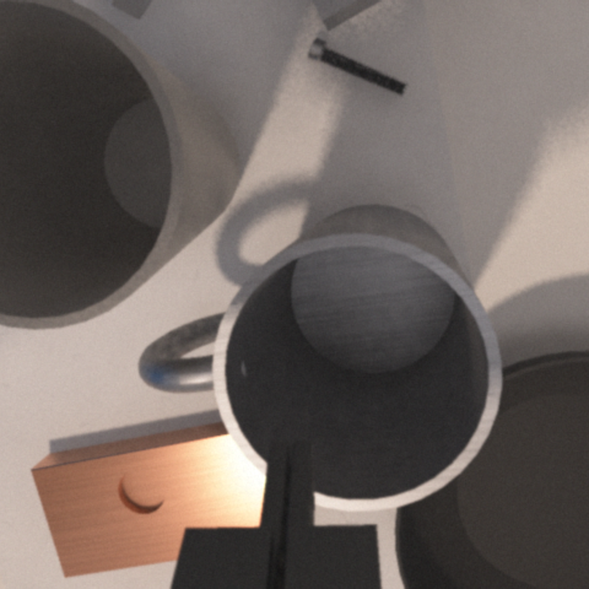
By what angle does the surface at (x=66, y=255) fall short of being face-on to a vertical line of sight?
~84°
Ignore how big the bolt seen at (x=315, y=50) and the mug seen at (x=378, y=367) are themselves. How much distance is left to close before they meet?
~4.1 cm
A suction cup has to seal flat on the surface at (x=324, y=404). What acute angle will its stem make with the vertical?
~90°
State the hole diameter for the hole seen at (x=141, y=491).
~2.0 cm
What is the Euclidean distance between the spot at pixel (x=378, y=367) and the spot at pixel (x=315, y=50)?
~12.6 cm
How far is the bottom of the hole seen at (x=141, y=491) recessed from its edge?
~0.4 cm
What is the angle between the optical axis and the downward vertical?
~14°
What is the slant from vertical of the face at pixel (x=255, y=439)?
~0°
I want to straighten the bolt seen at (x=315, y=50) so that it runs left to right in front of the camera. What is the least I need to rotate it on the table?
~23°
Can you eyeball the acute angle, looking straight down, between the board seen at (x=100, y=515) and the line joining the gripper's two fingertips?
~11°
